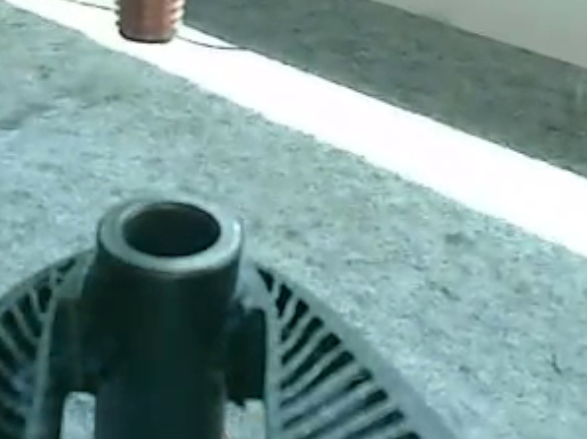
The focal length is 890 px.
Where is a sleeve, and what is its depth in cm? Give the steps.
Pixel: (156, 315)
Endpoints: (79, 330), (228, 347)
Size in the image = sqrt((228 - 79)^2 + (347 - 330)^2) = 150 px
True size ≈ 1.9 cm
Distance = focal length * true size / size in the image = 890 * 1.9 / 150 = 11.3 cm
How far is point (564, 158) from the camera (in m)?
0.394
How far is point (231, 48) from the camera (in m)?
0.459
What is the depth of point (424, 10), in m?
0.508
